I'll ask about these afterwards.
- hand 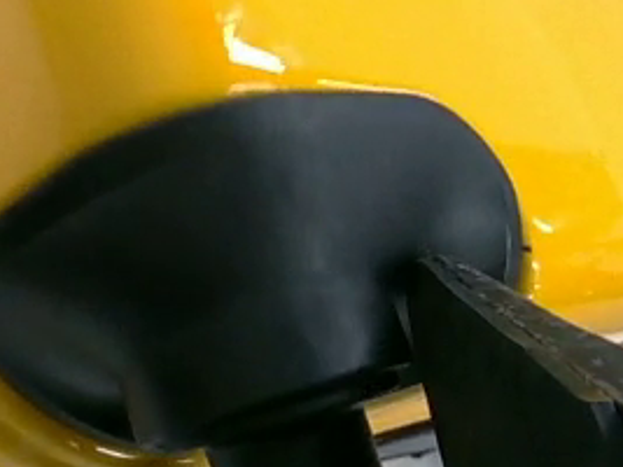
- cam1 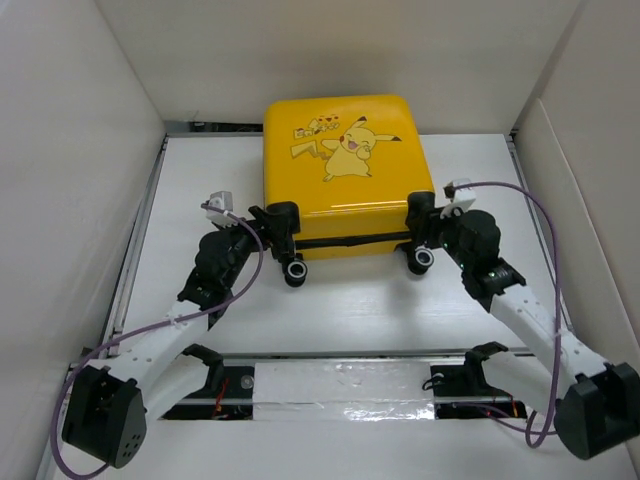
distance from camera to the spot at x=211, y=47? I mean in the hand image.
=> 13.6cm
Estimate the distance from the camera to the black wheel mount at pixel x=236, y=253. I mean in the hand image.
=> 12.9cm
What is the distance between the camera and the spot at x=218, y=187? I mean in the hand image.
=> 12.9cm
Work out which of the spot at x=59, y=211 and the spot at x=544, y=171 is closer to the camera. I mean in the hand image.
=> the spot at x=59, y=211
